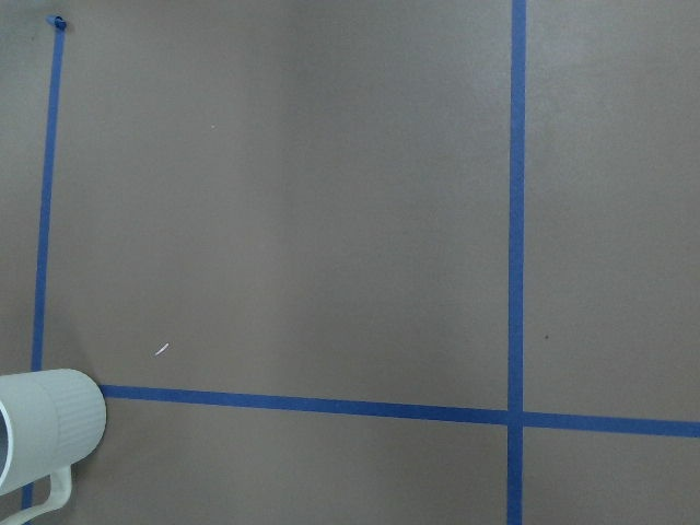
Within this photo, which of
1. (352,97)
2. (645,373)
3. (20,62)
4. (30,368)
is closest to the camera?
(645,373)

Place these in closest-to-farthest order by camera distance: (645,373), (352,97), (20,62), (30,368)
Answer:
1. (645,373)
2. (352,97)
3. (30,368)
4. (20,62)

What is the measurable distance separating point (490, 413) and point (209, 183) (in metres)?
0.281

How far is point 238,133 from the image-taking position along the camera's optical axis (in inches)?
16.27

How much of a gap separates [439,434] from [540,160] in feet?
0.690

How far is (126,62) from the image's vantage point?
44.1 centimetres

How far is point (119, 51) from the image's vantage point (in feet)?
1.454

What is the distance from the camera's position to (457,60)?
382mm

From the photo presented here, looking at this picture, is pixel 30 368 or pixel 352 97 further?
pixel 30 368

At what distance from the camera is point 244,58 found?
0.418 m

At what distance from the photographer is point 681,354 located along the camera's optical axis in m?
0.335

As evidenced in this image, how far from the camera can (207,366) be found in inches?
15.81

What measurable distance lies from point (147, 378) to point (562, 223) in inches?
13.49

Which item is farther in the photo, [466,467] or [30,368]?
[30,368]

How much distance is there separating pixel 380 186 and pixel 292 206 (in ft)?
0.232

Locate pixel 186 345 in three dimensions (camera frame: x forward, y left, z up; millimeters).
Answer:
(407, 133, -68)

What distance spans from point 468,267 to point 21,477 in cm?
33.7

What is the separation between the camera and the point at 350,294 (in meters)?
0.383

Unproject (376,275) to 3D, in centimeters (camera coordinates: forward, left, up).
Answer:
(38.0, -1.9, -1.1)

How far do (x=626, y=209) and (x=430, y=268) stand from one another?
14.0 cm

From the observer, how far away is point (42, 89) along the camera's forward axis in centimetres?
45.7

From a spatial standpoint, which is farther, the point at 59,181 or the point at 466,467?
the point at 59,181

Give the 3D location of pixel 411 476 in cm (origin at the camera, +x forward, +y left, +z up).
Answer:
(36.3, -4.3, -15.5)
